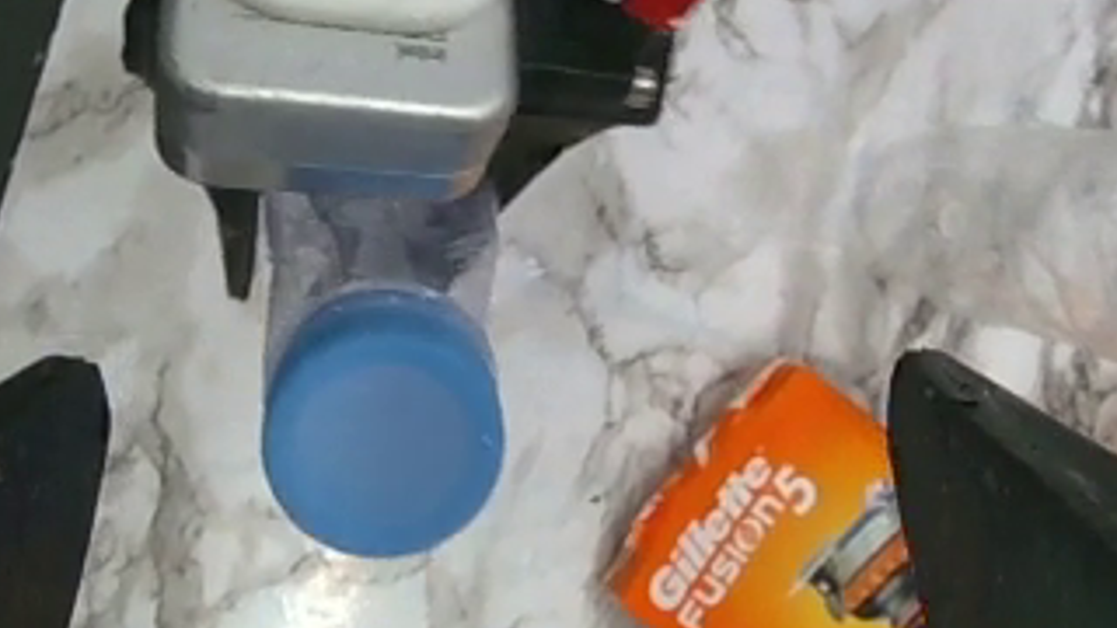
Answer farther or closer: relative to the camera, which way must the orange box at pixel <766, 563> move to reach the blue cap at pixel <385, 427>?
closer
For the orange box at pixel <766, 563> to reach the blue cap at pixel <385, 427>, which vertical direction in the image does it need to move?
up
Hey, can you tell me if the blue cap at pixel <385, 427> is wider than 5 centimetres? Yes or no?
no
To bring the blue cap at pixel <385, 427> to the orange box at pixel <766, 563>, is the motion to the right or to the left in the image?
right
